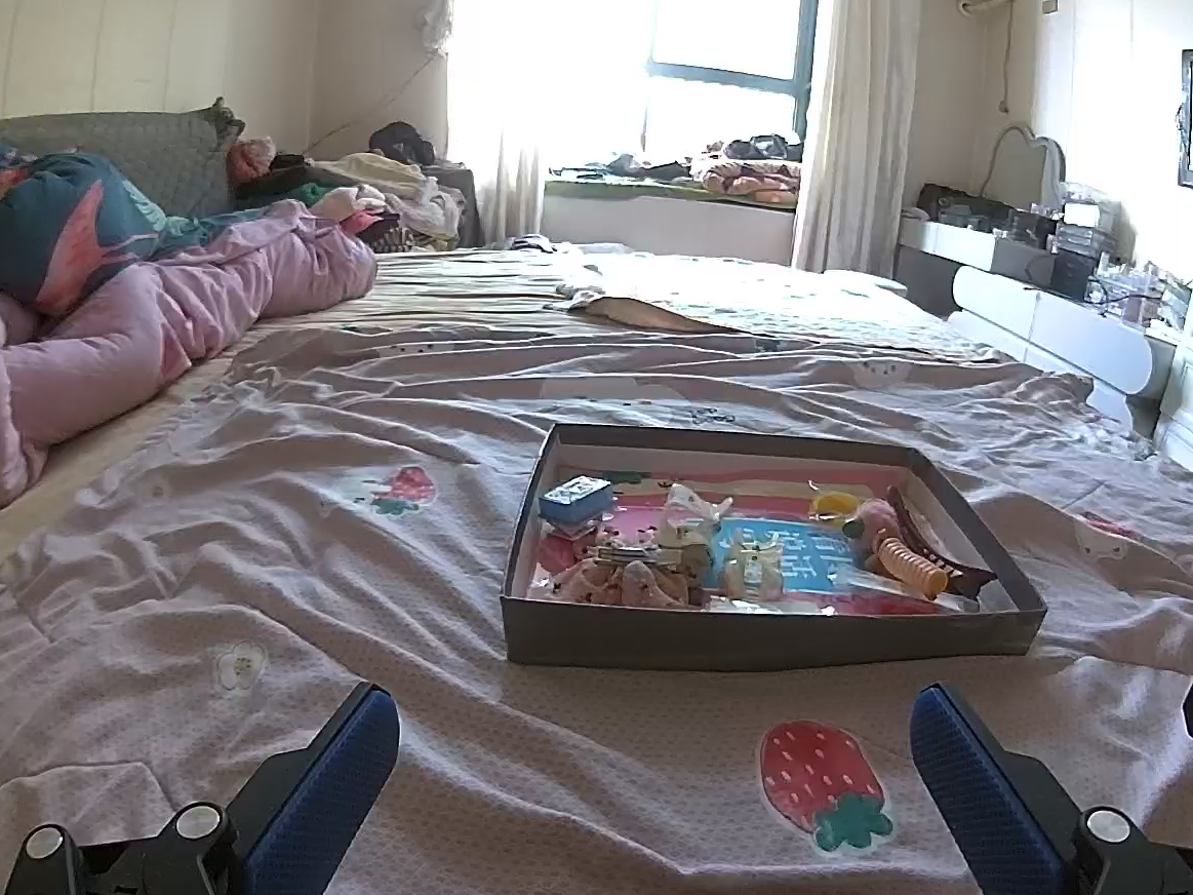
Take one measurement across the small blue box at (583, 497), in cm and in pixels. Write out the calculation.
Actual size ≈ 4.7 cm
Opposite edges: (544, 517), (610, 484)
Apparent size = √((610 - 544)² + (517 - 484)²) = 74 px
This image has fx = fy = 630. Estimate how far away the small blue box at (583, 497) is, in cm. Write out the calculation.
Depth = focal length · actual size / apparent size = 630 · 4.7 / 74 = 40.0 cm
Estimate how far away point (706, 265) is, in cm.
165.9
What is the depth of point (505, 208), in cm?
255.3
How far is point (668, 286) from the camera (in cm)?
126.3
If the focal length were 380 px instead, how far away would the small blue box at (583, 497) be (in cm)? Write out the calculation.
Depth = focal length · actual size / apparent size = 380 · 4.7 / 74 = 24.1 cm
